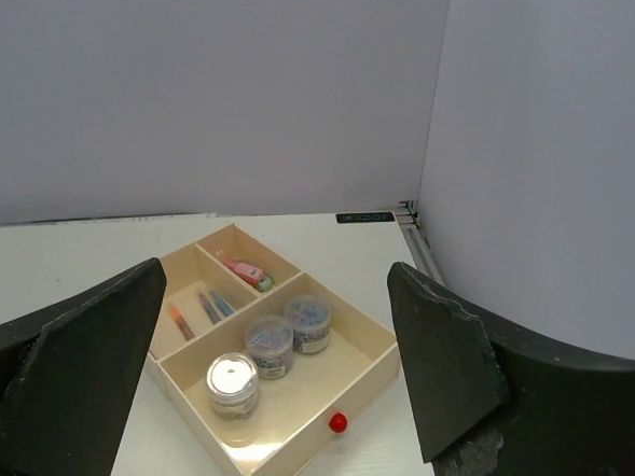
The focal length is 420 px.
### what's the forward distance to the beige three-part tray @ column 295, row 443 from the fingertips along the gripper's axis
I need it in cm.
Approx. 0.7 cm.

### What lateral correction lines the TCP up with the beige three-part tray in cm?
I'd say 0.9 cm right.

